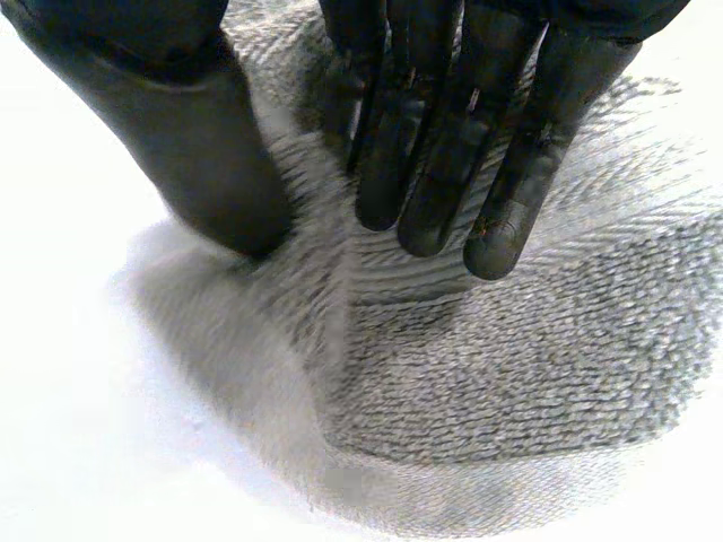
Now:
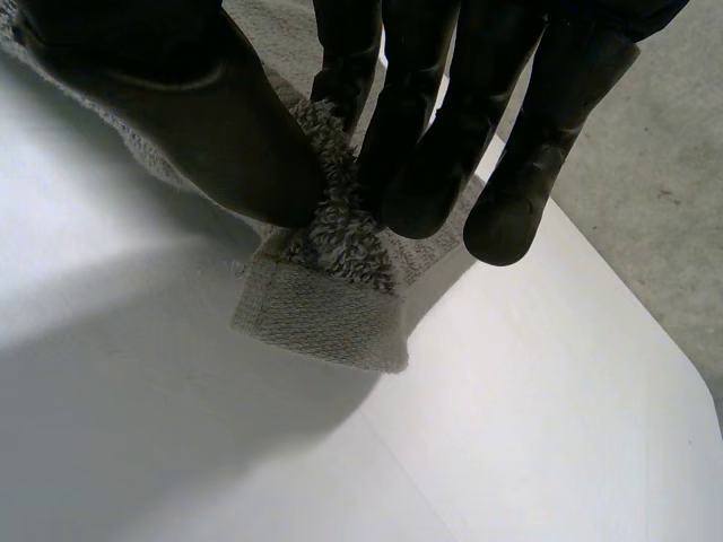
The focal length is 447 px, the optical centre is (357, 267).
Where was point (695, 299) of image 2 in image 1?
out of view
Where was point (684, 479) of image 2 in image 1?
out of view
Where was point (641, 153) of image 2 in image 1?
out of view
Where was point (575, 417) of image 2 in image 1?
out of view
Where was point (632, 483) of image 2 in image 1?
out of view
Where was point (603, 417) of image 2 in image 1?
out of view
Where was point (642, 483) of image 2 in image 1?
out of view
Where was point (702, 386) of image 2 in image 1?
out of view
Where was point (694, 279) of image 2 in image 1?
out of view
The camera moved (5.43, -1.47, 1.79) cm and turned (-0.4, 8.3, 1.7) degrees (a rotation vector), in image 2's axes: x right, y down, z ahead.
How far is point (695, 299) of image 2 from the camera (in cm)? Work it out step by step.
In image 1: out of view, so can't triangulate
Estimated depth ≈ 57.5 cm
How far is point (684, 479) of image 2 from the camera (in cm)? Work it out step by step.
In image 1: out of view, so can't triangulate
Estimated depth ≈ 35.8 cm
